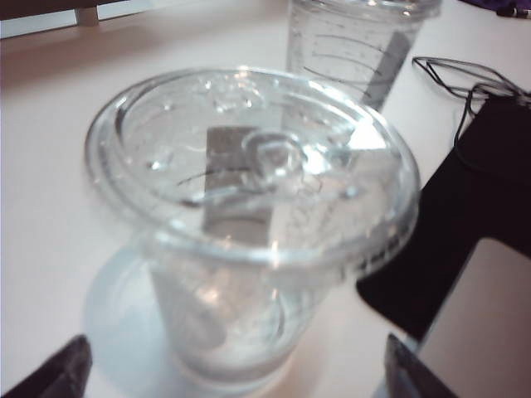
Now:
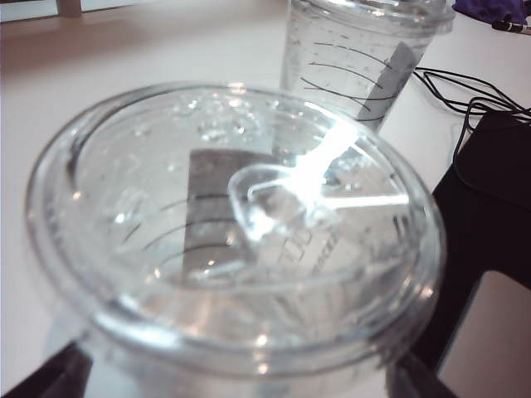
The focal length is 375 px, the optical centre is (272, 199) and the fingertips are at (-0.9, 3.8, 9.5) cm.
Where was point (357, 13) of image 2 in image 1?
[350, 4]
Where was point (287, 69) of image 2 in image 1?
[291, 61]
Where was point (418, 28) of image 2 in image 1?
[409, 14]
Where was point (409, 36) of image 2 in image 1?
[400, 21]
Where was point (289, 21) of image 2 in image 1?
[290, 16]
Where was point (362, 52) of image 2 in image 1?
[358, 40]
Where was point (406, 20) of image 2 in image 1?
[397, 7]
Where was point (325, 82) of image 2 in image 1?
[326, 69]
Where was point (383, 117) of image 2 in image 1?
[382, 101]
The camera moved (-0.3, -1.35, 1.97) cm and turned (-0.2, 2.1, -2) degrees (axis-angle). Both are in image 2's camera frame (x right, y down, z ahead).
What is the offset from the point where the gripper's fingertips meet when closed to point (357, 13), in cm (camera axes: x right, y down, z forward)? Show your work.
In image 1: (350, 4)
Lens distortion: small
With the camera's turn undone = (350, 4) rotated by (0.2, -2.1, 2) degrees = (343, 6)
Disparity in x = 343 - 357 = -14 px
Pixels from centre = 343 - 272 = 71 px
Depth = (focal length × move right - pixels from centre × move ahead) / disparity = (375 × (-0.3) - 71 × 1.97) / (-14) = (-112.5 - 139.87) / (-14) = -252.37 / (-14) = 18.0 cm
Right of the camera = (x - centre x) × depth / focal length = (357 - 272) × 18.0 / 375 = 4.1 cm
Down from the camera = (y - centre y) × depth / focal length = (13 - 199) × 18.0 / 375 = -8.9 cm
Offset = (right, down, depth) - fingertips = (4.1, -8.9, 18.0) - (-0.9, 3.8, 9.5) = (5.0, -12.7, 8.5) cm
Between the fingers? no
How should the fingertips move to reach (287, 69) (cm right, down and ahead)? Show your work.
In image 1: (291, 61)
Lens distortion: small
With the camera's turn undone = (291, 61) rotated by (0.2, -2.1, 2) degrees = (282, 60)
Disparity in y = 60 - 69 = -9 px, too small to triangulate
Depth by eye ≈ 24.0 cm
Right of the camera = (x - centre x) × depth / focal length = (287 - 272) × 24.0 / 375 = 1.0 cm
Down from the camera = (y - centre y) × depth / focal length = (69 - 199) × 24.0 / 375 = -8.3 cm
Offset = (right, down, depth) - fingertips = (1.0, -8.3, 24.0) - (-0.9, 3.8, 9.5) = (1.9, -12.1, 14.5) cm
Between the fingers? no
